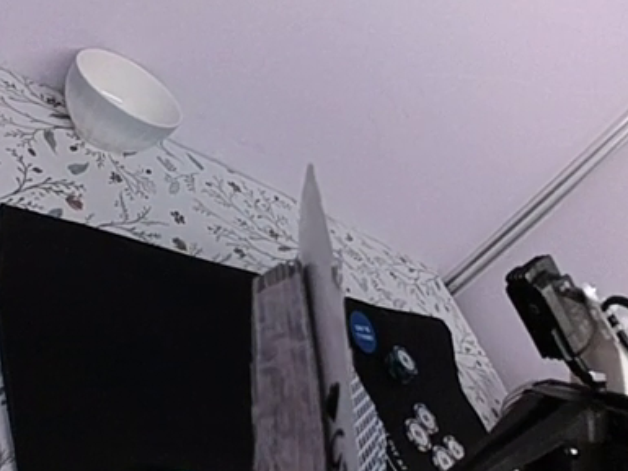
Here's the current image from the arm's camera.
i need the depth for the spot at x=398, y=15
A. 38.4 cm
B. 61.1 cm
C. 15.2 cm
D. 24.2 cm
B.

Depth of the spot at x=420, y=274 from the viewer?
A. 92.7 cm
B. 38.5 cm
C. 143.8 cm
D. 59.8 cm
A.

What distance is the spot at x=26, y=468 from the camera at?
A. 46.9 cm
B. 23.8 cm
B.

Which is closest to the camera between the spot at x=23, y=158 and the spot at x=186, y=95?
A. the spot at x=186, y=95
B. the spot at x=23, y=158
B.

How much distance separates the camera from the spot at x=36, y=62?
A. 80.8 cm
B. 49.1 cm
B.

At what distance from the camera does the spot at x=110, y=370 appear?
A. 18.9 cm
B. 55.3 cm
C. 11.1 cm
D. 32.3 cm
D.

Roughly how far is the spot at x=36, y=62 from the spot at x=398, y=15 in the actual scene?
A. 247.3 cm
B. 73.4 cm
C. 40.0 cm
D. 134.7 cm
C.

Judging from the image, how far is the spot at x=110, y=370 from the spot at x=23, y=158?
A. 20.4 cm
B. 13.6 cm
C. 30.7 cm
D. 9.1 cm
A.

